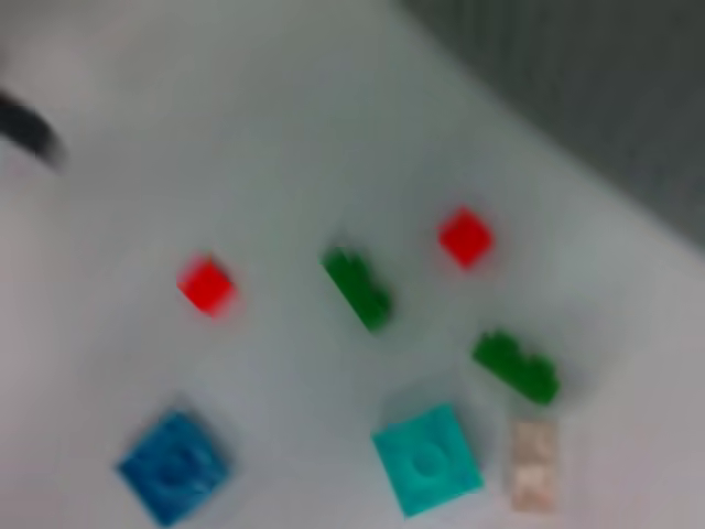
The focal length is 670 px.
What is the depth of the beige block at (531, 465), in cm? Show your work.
Actual span ≈ 1.6 cm
Endpoints: (510, 465), (558, 466)
Span in pixels = sqrt((558 - 510)^2 + (466 - 465)^2) = 48 px
Distance = focal length * actual span / span in pixels = 670 * 1.6 / 48 = 22.3 cm
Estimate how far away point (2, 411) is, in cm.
27.7
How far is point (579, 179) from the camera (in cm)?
25.8
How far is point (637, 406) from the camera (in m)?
0.25
